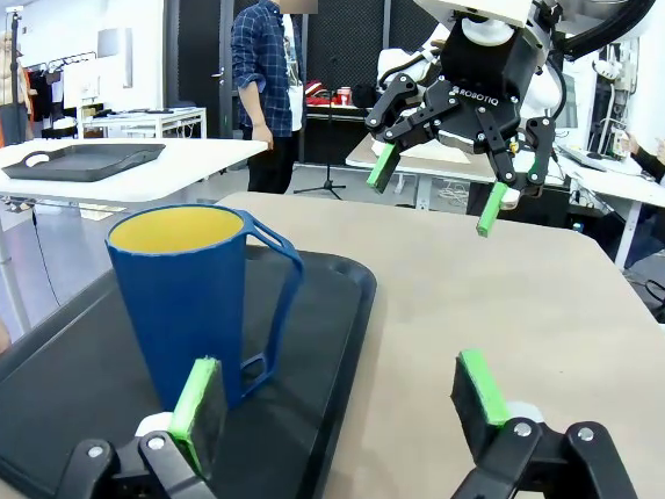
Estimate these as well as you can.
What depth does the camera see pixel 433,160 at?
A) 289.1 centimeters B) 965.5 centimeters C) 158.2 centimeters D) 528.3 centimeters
C)
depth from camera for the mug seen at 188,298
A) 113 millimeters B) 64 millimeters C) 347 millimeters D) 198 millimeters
D)
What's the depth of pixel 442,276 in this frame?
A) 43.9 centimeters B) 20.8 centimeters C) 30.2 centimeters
A)
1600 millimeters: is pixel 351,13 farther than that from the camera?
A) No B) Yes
B)
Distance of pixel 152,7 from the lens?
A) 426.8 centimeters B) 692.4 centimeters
A)
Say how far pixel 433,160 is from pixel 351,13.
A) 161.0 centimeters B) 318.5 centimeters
B)
